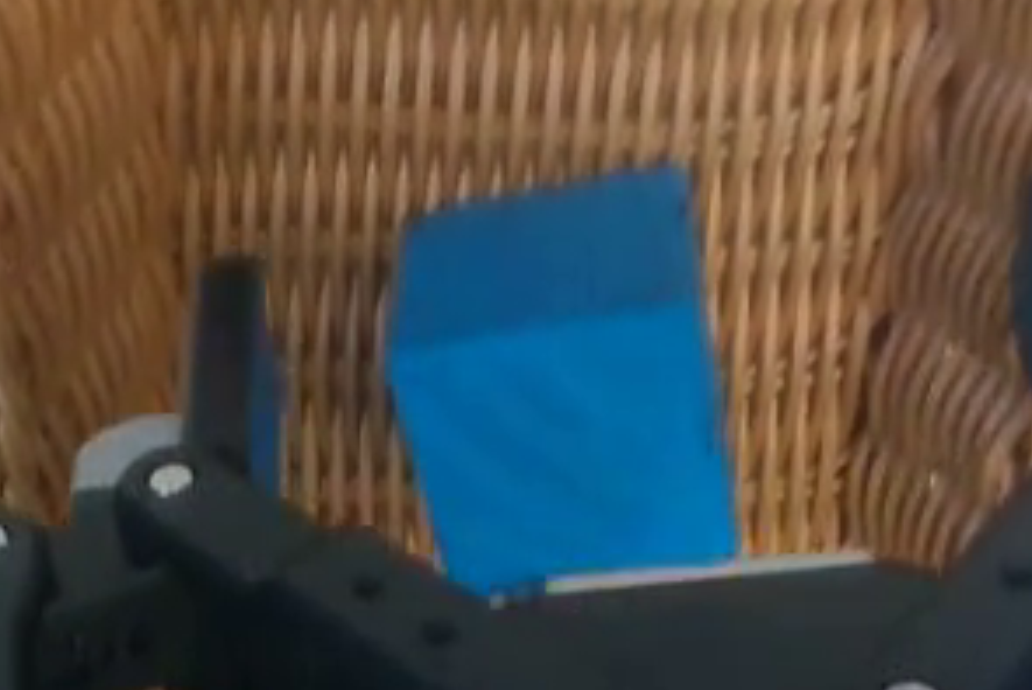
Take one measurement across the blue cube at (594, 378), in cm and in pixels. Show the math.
Real size ≈ 5.0 cm
Edges: (397, 407), (712, 361)
Size in the image = √((712 − 397)² + (407 − 361)²) = 318 px
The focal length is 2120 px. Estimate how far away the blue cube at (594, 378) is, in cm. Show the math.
Depth = focal length × real size / size in the image = 2120 × 5.0 / 318 = 33.3 cm
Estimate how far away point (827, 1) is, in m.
0.347
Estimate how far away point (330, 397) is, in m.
0.397
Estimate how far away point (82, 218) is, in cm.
35.2
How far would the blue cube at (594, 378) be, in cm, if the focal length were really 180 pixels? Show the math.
Depth = focal length × real size / size in the image = 180 × 5.0 / 318 = 2.8 cm
